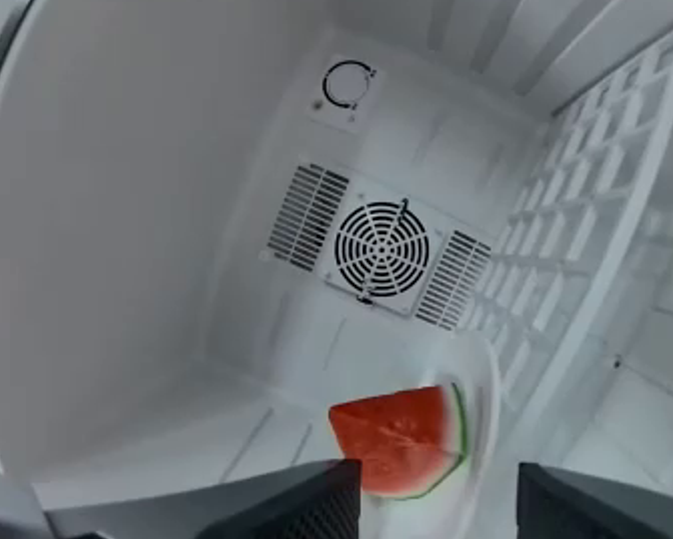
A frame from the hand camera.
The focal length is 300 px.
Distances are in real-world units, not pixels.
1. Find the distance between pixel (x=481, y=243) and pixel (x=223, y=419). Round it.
That's roughly 27 cm.
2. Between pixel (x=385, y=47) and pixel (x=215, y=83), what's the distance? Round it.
Straight line: 15 cm.
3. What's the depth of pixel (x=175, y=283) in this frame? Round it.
The depth is 24 cm.
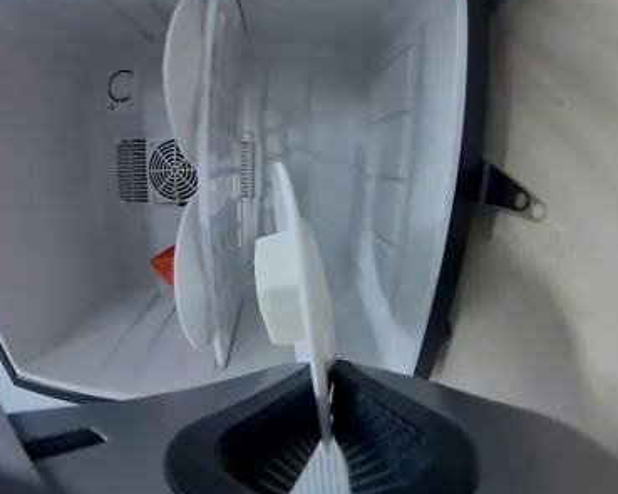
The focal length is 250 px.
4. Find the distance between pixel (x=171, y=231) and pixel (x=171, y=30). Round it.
That's roughly 28 cm.
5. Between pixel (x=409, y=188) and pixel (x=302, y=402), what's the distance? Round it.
Straight line: 18 cm.
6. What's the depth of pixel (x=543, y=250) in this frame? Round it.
The depth is 13 cm.
